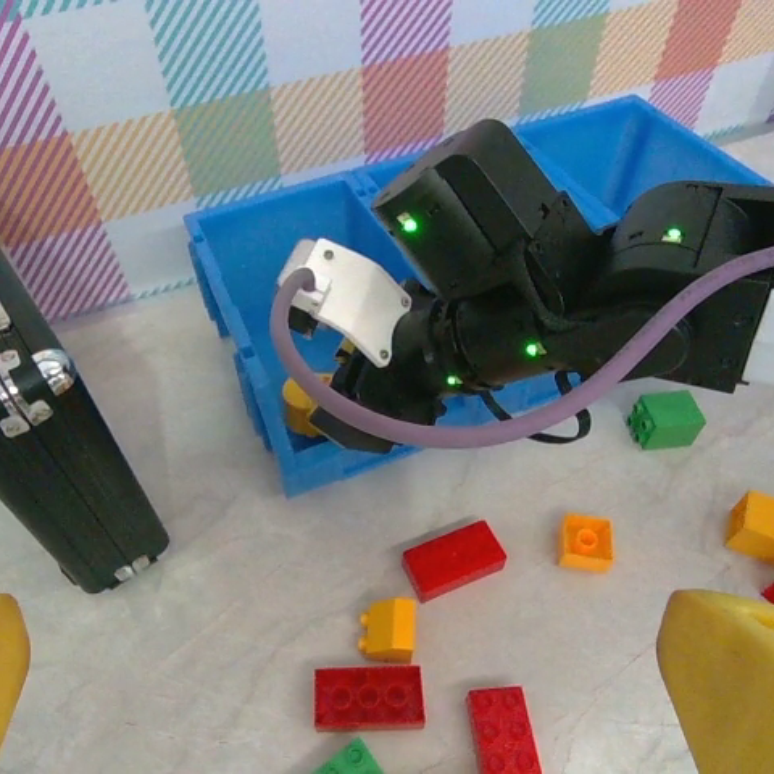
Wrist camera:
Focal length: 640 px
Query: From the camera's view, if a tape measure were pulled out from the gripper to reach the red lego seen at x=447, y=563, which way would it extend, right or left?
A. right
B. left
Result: A. right
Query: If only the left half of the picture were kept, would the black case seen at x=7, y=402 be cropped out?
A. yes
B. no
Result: B. no
